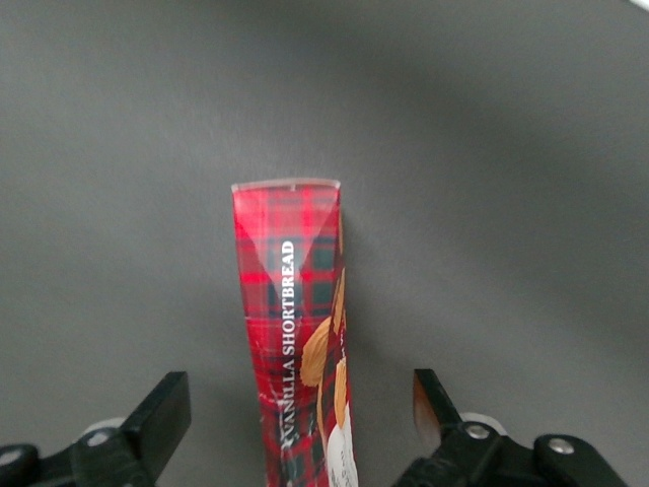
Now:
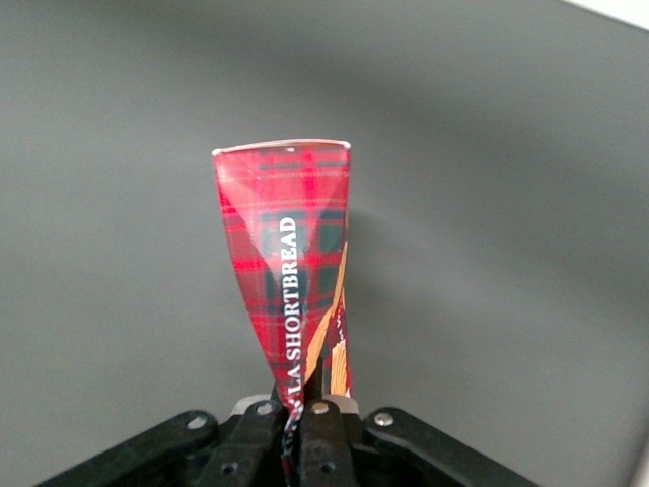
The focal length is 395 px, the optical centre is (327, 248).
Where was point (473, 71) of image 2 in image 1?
[593, 114]
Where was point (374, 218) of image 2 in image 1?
[457, 268]
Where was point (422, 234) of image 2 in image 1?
[510, 295]
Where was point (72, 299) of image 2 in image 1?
[80, 313]
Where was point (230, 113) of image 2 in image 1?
[306, 120]
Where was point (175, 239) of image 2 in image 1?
[218, 259]
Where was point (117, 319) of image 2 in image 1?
[130, 344]
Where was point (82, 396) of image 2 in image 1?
[71, 434]
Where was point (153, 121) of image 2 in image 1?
[214, 116]
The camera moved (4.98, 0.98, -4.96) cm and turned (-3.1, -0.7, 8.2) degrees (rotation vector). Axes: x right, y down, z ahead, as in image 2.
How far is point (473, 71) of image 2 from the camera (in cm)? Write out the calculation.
Match in image 1: (593, 114)
Lens distortion: small
Corrected for the turn = (593, 114) rotated by (3.1, 0.7, -8.2) degrees = (582, 50)
Disparity in x = 582 - 473 = 109 px
Pixels from centre = 582 - 327 = 255 px
Depth = (focal length × move right - pixels from centre × move ahead) / disparity = (395 × 4.98 - 255 × (-4.96)) / 109 = (1967.1 - (-1264.8)) / 109 = 3231.9 / 109 = 29.7 cm
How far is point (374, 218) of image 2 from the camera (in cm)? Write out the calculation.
Match in image 1: (457, 268)
Lens distortion: small
Corrected for the turn = (457, 268) rotated by (3.1, 0.7, -8.2) degrees = (462, 228)
Disparity in x = 462 - 374 = 88 px
Pixels from centre = 462 - 327 = 135 px
Depth = (focal length × move right - pixels from centre × move ahead) / disparity = (395 × 4.98 - 135 × (-4.96)) / 88 = (1967.1 - (-669.6)) / 88 = 2636.7 / 88 = 30.0 cm
